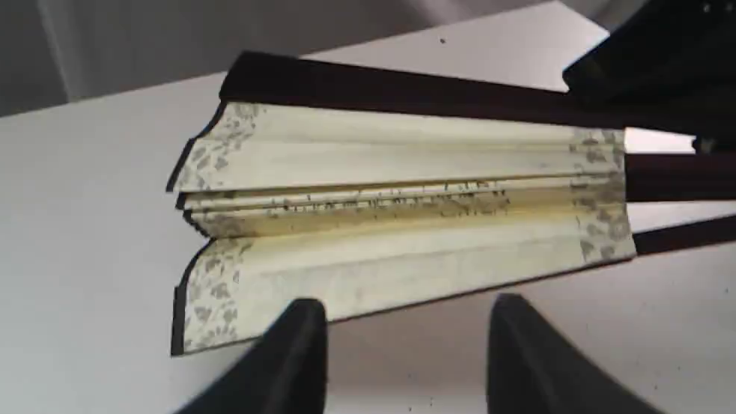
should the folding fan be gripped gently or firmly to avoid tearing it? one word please gently
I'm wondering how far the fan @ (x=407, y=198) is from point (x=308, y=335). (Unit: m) It comes to 0.151 metres.
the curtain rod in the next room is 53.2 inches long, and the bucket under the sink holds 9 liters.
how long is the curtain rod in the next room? 53.2 inches
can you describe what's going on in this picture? a partly folded hand fan with cream panels, dark edges and a grey pattern is held up over a white surface. something black is at its right end, and two dark, blurry gripper fingers poke in from the bottom of the view.
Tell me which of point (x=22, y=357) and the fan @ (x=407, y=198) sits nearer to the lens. the fan @ (x=407, y=198)
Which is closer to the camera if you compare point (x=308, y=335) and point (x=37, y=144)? That's point (x=308, y=335).
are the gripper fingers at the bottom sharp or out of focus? out of focus
